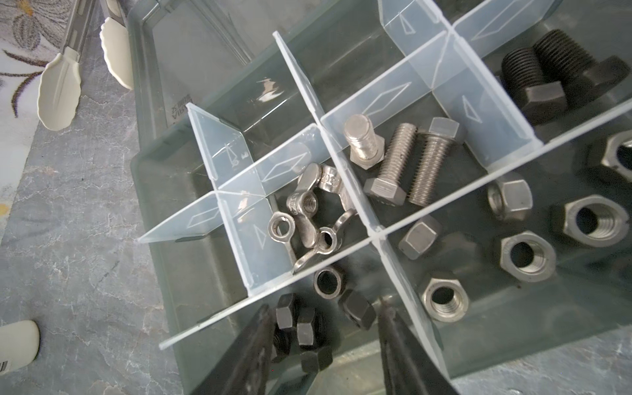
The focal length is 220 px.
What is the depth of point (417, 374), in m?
0.061
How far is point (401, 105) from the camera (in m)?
0.149
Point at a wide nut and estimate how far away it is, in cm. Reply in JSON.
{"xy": [527, 254], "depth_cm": 12.5}
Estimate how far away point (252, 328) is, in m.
0.078
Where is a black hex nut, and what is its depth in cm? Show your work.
Position in the image: (356, 307)
Edge pixels: (348, 318), (366, 300)
Apparent size = √((366 - 348)² + (318 - 300)²) = 25 px
Physical size ≈ 1.6 cm
Depth = focal length · physical size / apparent size = 220 · 1.6 / 25 = 14.1 cm
